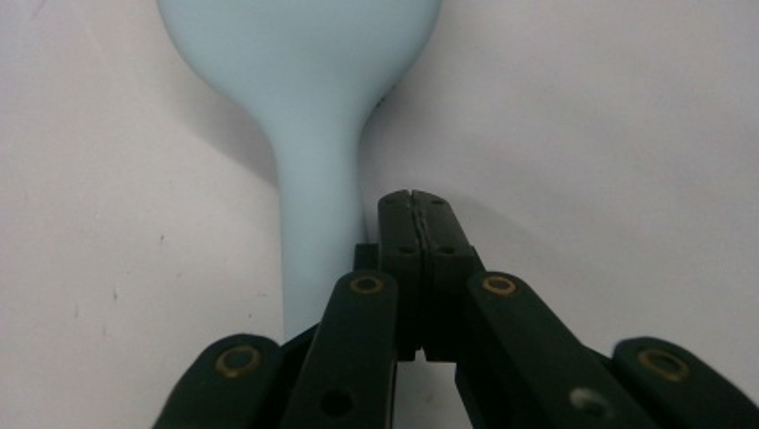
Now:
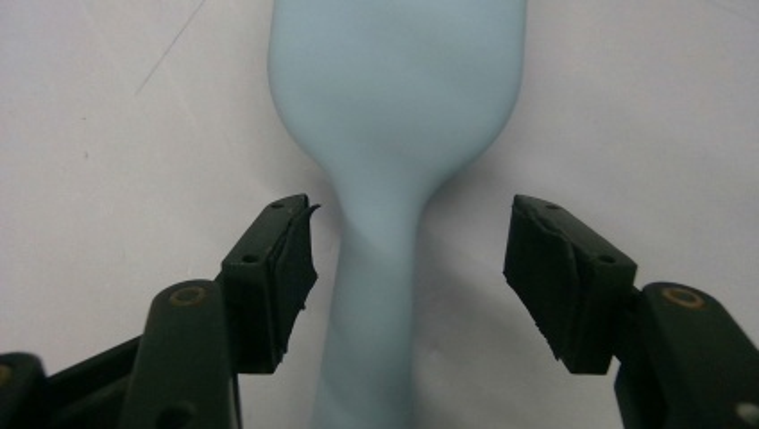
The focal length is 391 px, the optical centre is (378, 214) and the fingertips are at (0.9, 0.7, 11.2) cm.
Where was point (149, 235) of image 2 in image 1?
[54, 176]
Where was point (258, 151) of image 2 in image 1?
[174, 86]
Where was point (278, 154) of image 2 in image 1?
[196, 90]
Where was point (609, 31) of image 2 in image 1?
out of view
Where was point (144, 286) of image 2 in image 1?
[47, 232]
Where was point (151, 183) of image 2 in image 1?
[54, 119]
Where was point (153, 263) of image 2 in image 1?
[58, 206]
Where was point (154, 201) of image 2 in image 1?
[59, 139]
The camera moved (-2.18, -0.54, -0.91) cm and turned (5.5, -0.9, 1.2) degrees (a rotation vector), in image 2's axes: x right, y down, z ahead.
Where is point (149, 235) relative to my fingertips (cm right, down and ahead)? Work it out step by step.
Same point in image 1: (54, 176)
Lens distortion: small
With the camera's turn undone = (54, 176) rotated by (-5.5, 0.9, -1.2) degrees = (65, 221)
Shift in x = 65 − 149 = -84 px
Pixels from centre = 65 − 378 = -313 px
Depth = (focal length × move right − pixels from centre × move ahead) / shift = (391 × (-2.18) − (-313) × (-0.91)) / (-84) = (-852.38 − 284.83) / (-84) = -1137.21 / (-84) = 13.5 cm
Right of the camera = (x − centre x) × depth / focal length = (149 − 378) × 13.5 / 391 = -7.9 cm
Down from the camera = (y − centre y) × depth / focal length = (235 − 214) × 13.5 / 391 = 0.7 cm
From the fingertips = (right, down, depth) − fingertips = (-7.9, 0.7, 13.5) − (0.9, 0.7, 11.2) = (-8.8, 0.0, 2.3) cm
Between the fingers? no
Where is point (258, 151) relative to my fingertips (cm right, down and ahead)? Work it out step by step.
Same point in image 1: (174, 86)
Lens distortion: small
With the camera's turn undone = (174, 86) rotated by (-5.5, 0.9, -1.2) degrees = (185, 131)
Shift in x = 185 − 258 = -73 px
Pixels from centre = 185 − 378 = -193 px
Depth = (focal length × move right − pixels from centre × move ahead) / shift = (391 × (-2.18) − (-193) × (-0.91)) / (-73) = (-852.38 − 175.63) / (-73) = -1028.01 / (-73) = 14.1 cm
Right of the camera = (x − centre x) × depth / focal length = (258 − 378) × 14.1 / 391 = -4.3 cm
Down from the camera = (y − centre y) × depth / focal length = (151 − 214) × 14.1 / 391 = -2.3 cm
From the fingertips = (right, down, depth) − fingertips = (-4.3, -2.3, 14.1) − (0.9, 0.7, 11.2) = (-5.2, -3.0, 2.9) cm
Between the fingers? no
